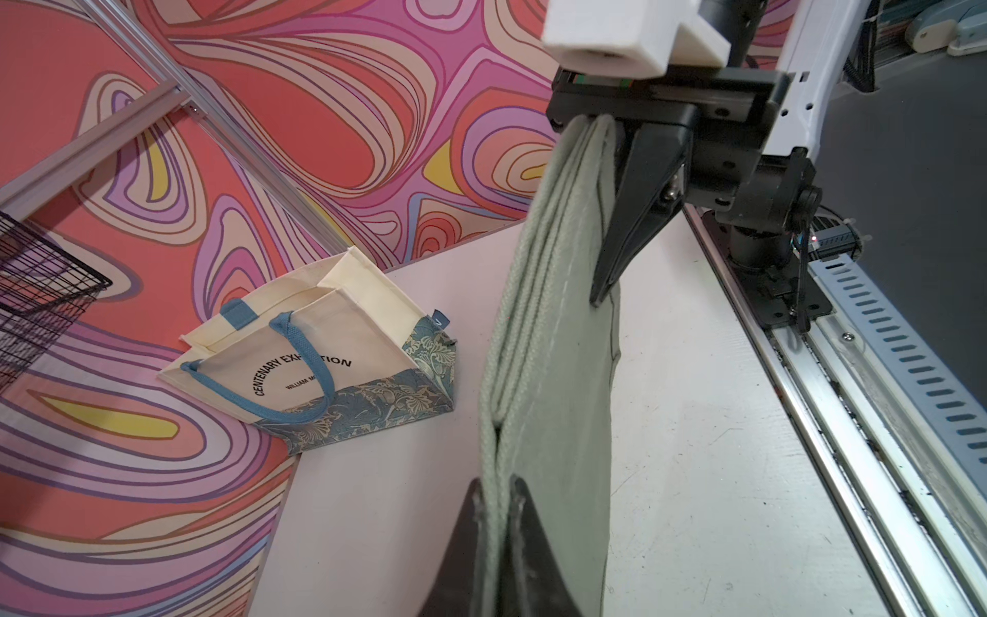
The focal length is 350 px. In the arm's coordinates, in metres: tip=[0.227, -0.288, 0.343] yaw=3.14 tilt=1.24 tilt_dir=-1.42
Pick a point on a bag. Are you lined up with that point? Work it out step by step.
Bag: pixel (324, 361)
Where the gripper would land if lowered vertically: (643, 594)
Gap right in the picture ~ -0.327 m
Gap up in the picture ~ 0.232 m
Picture right, in the arm's axes = (cos(yaw), sin(yaw)) = (cos(3.14), sin(3.14)) = (-1.000, 0.002)
Picture up, in the arm's axes = (-sin(yaw), cos(yaw)) = (-0.002, -1.000)
Move = gap right * picture right + gap up * picture up = -0.327 * (-1.000, 0.002) + 0.232 * (-0.002, -1.000) = (0.327, -0.233) m
New position = tip + move = (0.227, -0.288) + (0.327, -0.233) = (0.554, -0.521) m
Distance to move = sqrt(0.327**2 + (-0.233)**2) = 0.402 m
Lined up (within 0.02 m)? 0.402 >= 0.02, so no
